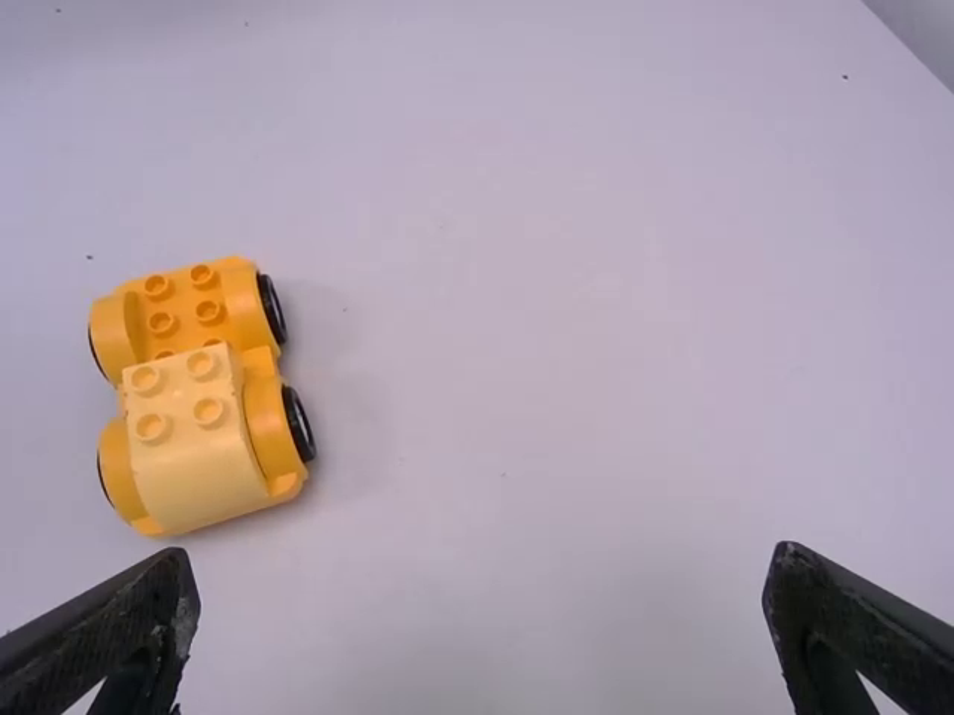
pointing line of jaws within 50 mm of the paler yellow block seen at x=210, y=443
Return JSON.
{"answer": false}
distance camera the paler yellow block seen at x=210, y=443
Answer in mm. Return JSON.
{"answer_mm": 169}
how far ahead of the gripper tips is the square yellow plastic block seen at x=197, y=475 along its axis
Answer in mm. Return JSON.
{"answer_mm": 67}
